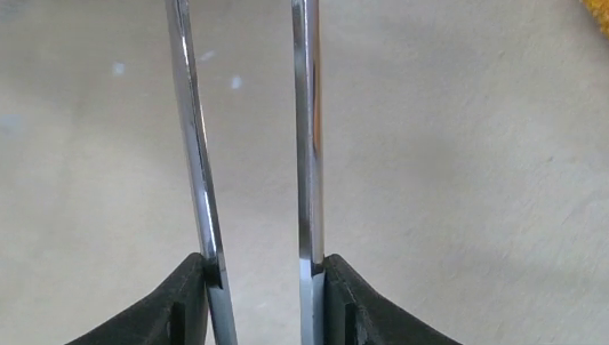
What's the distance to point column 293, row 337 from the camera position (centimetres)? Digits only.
24.9

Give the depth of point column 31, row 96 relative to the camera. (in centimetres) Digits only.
28.9

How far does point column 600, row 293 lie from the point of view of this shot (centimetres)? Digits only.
21.6

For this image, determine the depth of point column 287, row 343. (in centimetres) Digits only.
24.9

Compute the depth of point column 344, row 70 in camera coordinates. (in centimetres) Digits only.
24.4

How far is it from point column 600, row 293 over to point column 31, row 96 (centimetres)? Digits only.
31.6

